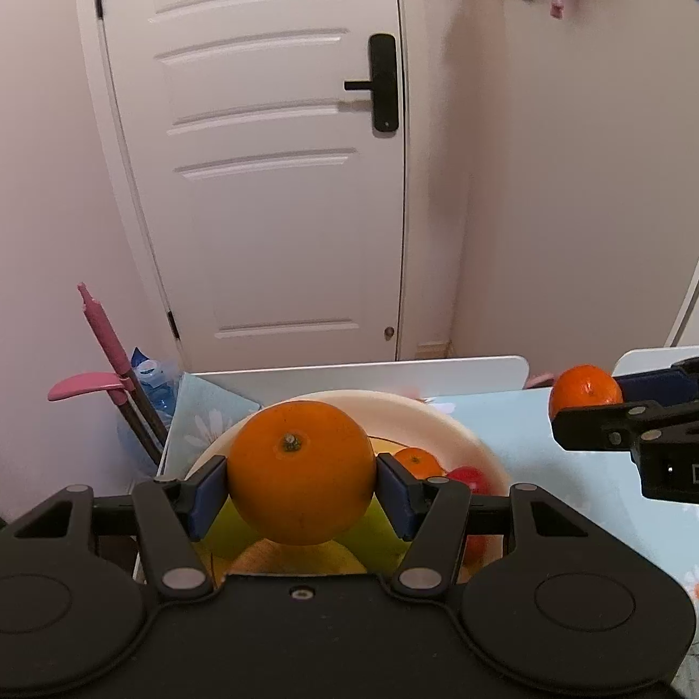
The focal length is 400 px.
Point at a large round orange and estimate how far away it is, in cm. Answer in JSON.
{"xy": [302, 462], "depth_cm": 13.1}
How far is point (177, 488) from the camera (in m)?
0.11
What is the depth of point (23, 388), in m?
0.66
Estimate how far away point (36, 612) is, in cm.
4.4
